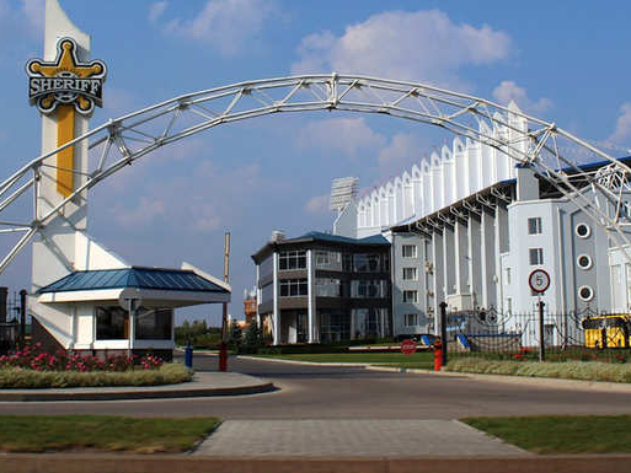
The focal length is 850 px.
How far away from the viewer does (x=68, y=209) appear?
30914mm

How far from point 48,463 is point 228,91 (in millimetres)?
23804

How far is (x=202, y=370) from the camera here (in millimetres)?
34931

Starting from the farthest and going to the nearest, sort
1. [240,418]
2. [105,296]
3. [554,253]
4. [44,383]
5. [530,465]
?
[554,253] → [105,296] → [44,383] → [240,418] → [530,465]

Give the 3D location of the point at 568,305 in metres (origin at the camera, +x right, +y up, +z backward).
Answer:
(19.51, -5.30, -65.94)

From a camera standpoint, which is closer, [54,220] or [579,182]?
[54,220]

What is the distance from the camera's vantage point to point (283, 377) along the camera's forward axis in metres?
32.3

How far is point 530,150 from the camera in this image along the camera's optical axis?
37.4 m

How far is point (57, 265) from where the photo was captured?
101ft

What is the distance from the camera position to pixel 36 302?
30259 millimetres

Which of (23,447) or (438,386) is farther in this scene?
(438,386)

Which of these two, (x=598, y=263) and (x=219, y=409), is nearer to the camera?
(x=219, y=409)

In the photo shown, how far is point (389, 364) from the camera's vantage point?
42.3 m

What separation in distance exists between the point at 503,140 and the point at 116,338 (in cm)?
1856

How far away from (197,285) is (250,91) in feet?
25.4

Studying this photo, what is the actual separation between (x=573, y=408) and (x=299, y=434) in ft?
25.7

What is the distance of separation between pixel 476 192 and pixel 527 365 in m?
51.1

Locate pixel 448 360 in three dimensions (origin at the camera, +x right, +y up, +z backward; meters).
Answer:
(5.71, -5.33, -36.82)

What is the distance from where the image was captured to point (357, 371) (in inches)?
1475

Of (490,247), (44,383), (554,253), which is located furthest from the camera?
(490,247)

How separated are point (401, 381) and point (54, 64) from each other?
1702 centimetres

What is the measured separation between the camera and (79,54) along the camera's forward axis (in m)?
31.7

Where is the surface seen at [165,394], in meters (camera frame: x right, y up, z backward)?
(-3.81, -4.02, -21.71)
